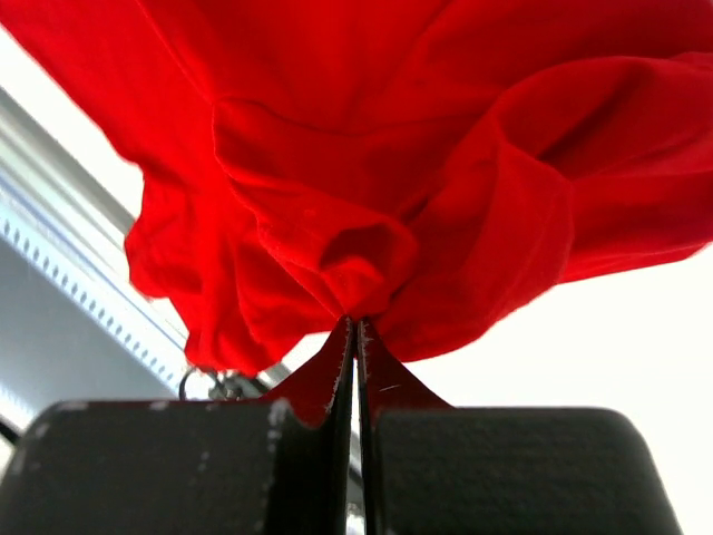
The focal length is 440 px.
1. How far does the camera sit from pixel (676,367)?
24.2 centimetres
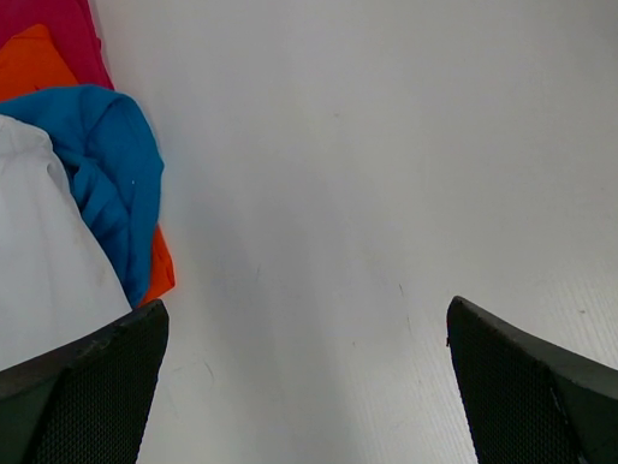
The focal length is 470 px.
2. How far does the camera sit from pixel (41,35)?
40.5 centimetres
